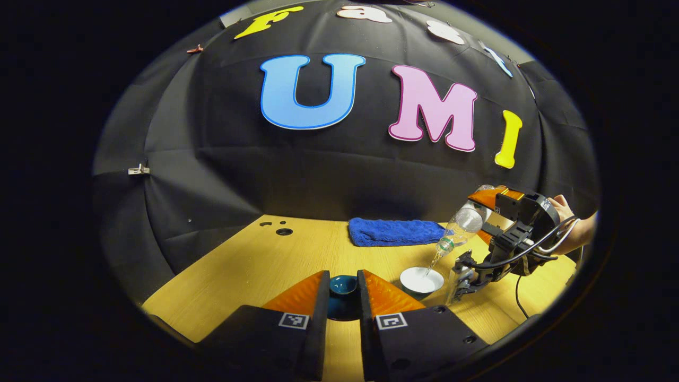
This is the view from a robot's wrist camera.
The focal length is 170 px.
Query: the depth at the point at (264, 258) in centimeters?
Result: 35.4 centimetres
Query: Distance from the point at (445, 111) to the point at (333, 157) in centimeters?
Result: 42.9 centimetres
Query: So how far away from us is the point at (251, 208) in this picture in centimeters?
Result: 61.0 centimetres
Query: Find the depth of the point at (390, 88). (in centimeters)
Result: 41.6 centimetres
Query: Do you think the point at (279, 220) or the point at (418, 86) is closer to the camera?
Result: the point at (418, 86)
